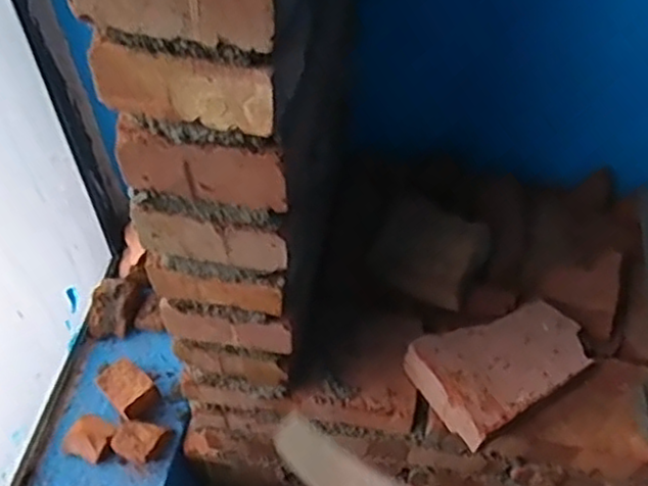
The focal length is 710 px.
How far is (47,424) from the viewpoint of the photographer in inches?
32.68

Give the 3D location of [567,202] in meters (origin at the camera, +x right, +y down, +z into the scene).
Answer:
(0.280, -0.046, 0.806)

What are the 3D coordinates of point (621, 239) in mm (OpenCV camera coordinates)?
(321, -4, 753)

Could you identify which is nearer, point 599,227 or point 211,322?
point 211,322

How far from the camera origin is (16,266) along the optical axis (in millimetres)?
735

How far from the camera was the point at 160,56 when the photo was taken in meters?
0.369

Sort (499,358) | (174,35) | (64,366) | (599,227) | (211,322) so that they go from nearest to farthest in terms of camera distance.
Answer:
(174,35) → (211,322) → (499,358) → (599,227) → (64,366)

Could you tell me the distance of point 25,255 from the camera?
29.35 inches

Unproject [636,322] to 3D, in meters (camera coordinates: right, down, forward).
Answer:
(0.327, 0.083, 0.731)

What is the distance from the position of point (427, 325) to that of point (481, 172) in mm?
192

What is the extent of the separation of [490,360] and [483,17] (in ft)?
1.105

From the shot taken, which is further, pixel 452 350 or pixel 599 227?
pixel 599 227

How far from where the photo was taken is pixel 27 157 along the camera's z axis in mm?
713

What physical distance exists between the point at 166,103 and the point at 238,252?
13.0cm

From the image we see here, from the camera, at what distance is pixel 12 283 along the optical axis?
73.1cm

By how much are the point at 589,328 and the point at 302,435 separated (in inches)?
15.80

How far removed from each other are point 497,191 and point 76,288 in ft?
1.671

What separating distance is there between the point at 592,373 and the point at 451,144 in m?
0.282

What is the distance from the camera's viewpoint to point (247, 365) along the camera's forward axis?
624mm

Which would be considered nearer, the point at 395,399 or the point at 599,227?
the point at 395,399

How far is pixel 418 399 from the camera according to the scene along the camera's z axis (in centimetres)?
66.0

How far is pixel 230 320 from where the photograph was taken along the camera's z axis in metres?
0.561

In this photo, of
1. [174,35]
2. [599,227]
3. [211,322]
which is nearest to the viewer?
[174,35]
